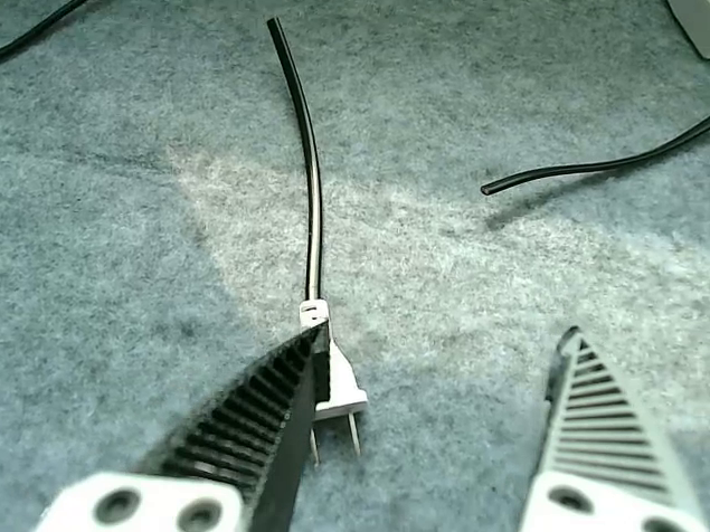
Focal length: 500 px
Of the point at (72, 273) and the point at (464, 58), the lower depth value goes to the point at (72, 273).
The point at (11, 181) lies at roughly 19.4 centimetres from the camera.
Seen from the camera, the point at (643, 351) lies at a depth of 17.4 centimetres.
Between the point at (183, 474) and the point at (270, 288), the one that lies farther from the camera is the point at (270, 288).
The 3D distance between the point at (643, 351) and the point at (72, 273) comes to 20.0 centimetres.
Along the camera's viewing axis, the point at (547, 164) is 20.8 centimetres out.
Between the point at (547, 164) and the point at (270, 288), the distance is 12.4 centimetres.
